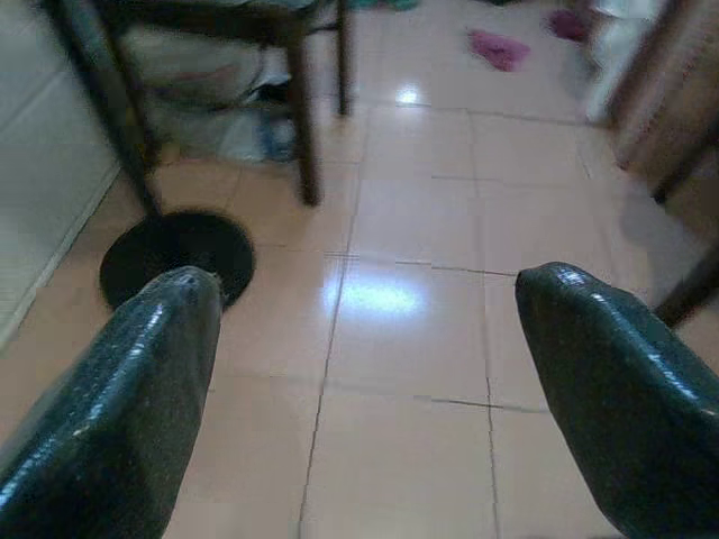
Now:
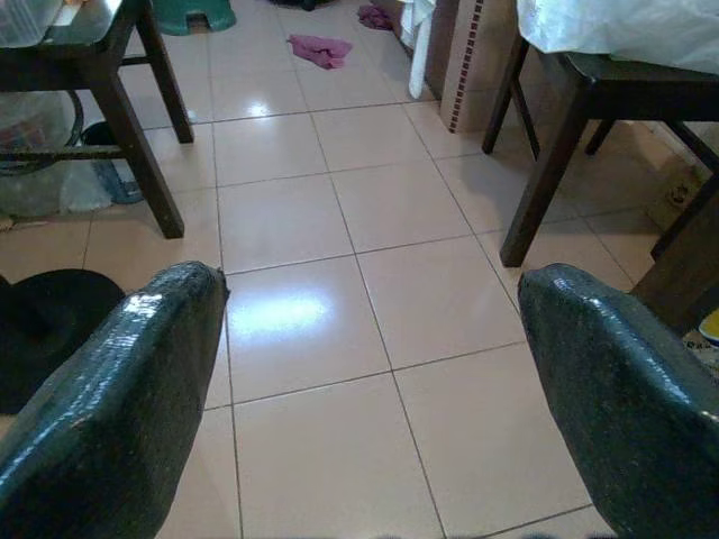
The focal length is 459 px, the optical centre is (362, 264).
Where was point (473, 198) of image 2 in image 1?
[627, 247]
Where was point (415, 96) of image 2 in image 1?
[590, 119]
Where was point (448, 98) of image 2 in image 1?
[631, 130]
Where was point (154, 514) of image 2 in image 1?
on the gripper
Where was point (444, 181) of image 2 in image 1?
[598, 219]
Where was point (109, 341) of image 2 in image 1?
on the gripper
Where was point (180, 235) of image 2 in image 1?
[318, 203]
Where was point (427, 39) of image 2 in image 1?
[628, 61]
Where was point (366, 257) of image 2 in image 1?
[492, 278]
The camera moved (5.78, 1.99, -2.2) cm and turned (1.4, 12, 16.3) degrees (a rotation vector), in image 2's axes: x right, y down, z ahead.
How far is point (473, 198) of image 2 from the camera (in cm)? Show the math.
Match in image 1: (627, 247)
Lens distortion: small
With the camera's turn undone = (627, 247) rotated by (-1.4, -12, -16.3) degrees = (500, 205)
Parallax in x = 500 - 473 = 27 px
Pixels from centre = 500 - 362 = 138 px
Depth = (focal length × move right - pixels from centre × move ahead) / parallax = (459 × 5.78 - 138 × (-2.2)) / 27 = (2653.02 - (-303.6)) / 27 = 2956.62 / 27 = 109.5 cm
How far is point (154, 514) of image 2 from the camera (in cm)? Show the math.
Match in image 1: it moves with the camera, so can't triangulate
Estimated depth ≈ 7.0 cm
